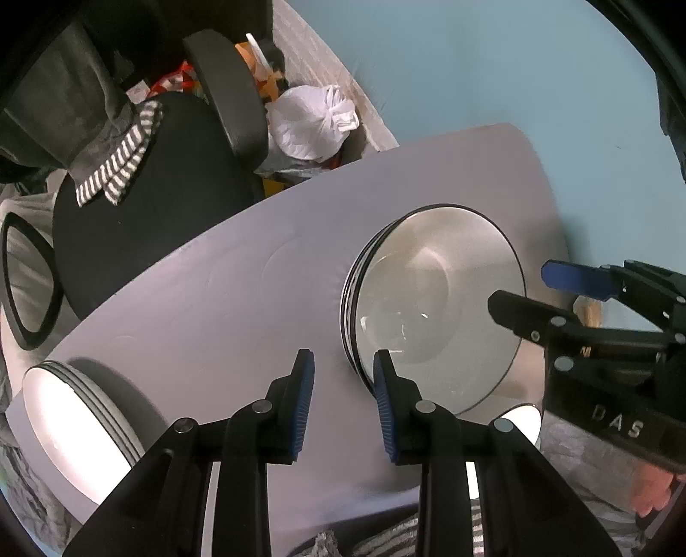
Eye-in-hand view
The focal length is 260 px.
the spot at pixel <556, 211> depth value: 22.3 cm
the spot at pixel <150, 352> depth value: 16.8 cm
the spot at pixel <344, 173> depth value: 18.4 cm
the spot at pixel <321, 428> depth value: 19.8 cm
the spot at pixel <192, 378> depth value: 17.6 cm
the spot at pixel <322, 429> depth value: 19.8 cm
